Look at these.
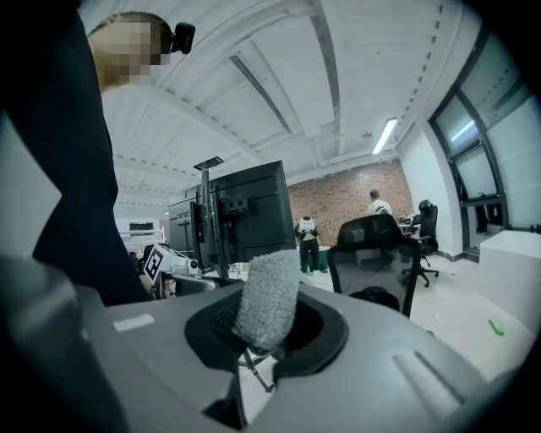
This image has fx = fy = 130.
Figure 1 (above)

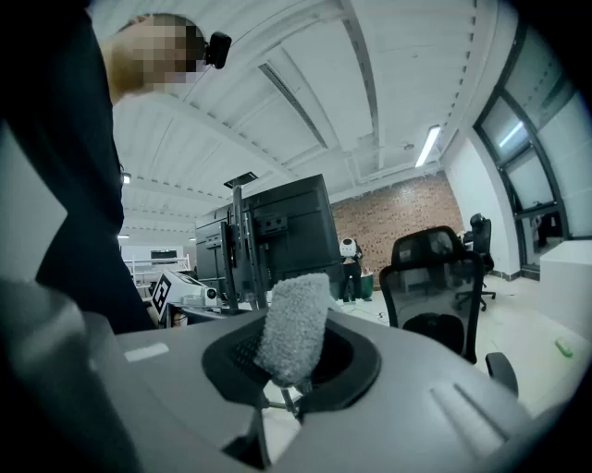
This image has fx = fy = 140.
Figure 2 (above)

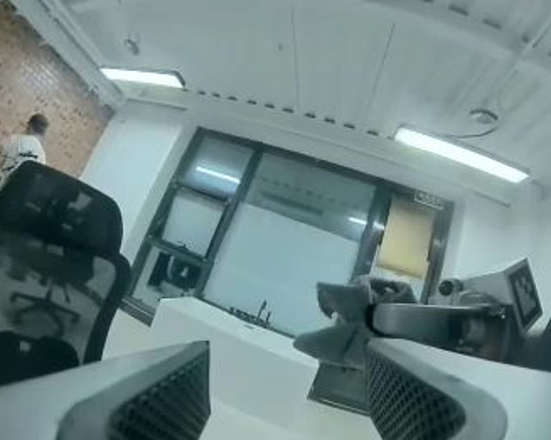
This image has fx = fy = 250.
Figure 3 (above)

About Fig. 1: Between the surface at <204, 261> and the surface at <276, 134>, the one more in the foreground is the surface at <204, 261>.
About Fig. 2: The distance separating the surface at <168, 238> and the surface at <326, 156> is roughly 5.4 m.
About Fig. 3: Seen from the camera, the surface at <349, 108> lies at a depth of 2.5 m.
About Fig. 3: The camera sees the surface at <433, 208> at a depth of 2.9 m.
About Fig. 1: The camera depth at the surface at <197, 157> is 2.4 m.
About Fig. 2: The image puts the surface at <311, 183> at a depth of 0.9 m.
